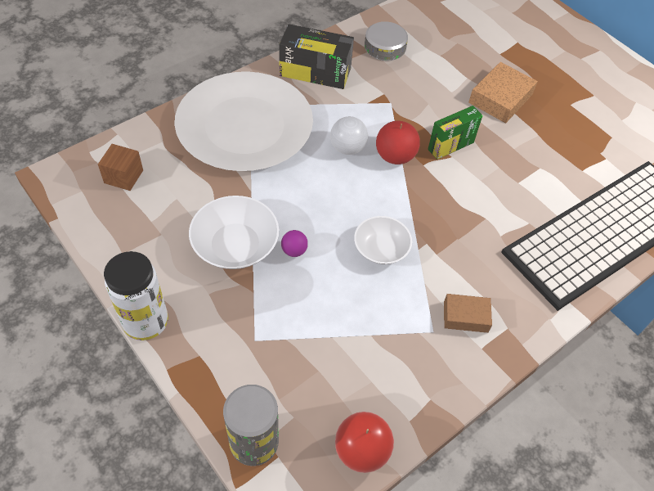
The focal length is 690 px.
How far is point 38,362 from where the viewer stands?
1.726 m

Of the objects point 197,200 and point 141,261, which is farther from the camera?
point 197,200

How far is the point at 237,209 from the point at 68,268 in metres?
0.950

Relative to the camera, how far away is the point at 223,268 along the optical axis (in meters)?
1.047

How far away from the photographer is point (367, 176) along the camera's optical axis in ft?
3.965

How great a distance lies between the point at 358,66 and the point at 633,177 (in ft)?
1.817

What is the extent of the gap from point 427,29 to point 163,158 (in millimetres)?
626

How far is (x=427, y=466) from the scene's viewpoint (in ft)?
5.337

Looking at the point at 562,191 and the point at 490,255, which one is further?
the point at 562,191

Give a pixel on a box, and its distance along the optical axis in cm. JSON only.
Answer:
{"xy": [503, 92], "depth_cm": 129.6}

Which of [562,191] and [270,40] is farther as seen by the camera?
[270,40]

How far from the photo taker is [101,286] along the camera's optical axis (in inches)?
41.63

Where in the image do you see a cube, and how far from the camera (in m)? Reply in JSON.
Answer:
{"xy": [120, 167], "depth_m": 1.130}

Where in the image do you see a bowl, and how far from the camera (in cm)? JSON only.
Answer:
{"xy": [234, 231], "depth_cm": 112.2}

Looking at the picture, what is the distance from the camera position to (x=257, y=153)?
1.219 metres

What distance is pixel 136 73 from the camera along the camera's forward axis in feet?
7.654

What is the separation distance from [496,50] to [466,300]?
62.6 cm

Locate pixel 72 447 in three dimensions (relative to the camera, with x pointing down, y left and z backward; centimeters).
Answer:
(47.0, 59.4, -161.2)

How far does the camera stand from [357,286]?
3.542 feet

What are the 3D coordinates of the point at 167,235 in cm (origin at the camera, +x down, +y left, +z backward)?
(-1.7, 25.9, -111.8)
